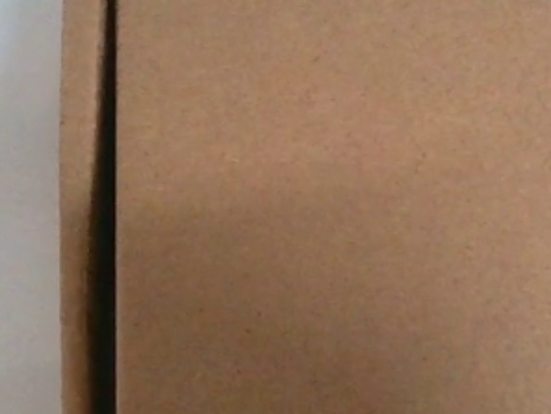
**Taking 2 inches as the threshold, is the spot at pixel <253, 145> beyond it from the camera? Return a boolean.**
True

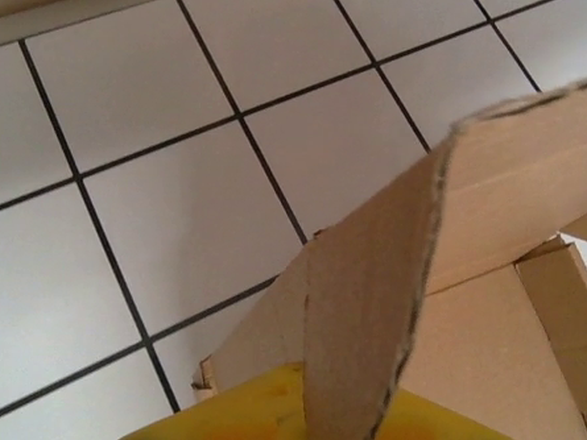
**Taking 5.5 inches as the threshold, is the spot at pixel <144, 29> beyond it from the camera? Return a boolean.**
True

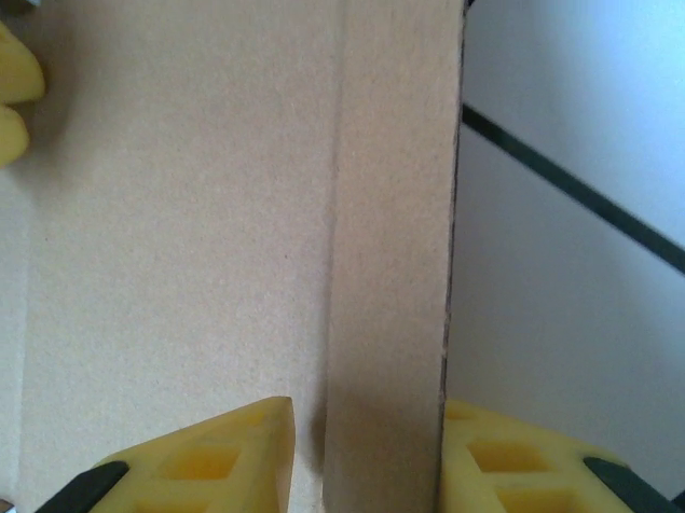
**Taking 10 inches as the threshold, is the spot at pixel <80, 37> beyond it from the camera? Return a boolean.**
False

